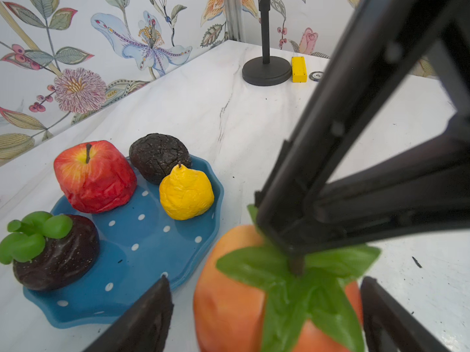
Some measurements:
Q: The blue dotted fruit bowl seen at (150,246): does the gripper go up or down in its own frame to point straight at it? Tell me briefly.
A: Go down.
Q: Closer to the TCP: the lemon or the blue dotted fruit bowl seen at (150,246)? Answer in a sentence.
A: Between the blue dotted fruit bowl and the lemon, the end-of-arm tool is nearest to the lemon.
